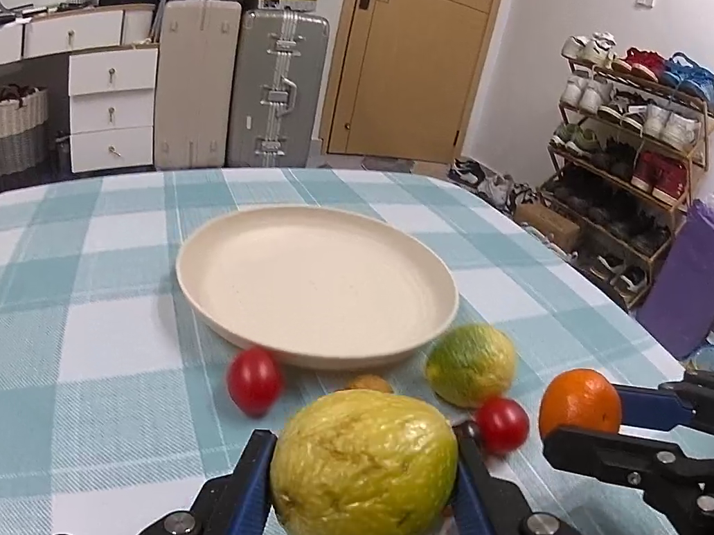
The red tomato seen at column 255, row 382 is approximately 0.034 metres in width.
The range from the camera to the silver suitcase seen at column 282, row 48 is 1.666 metres.
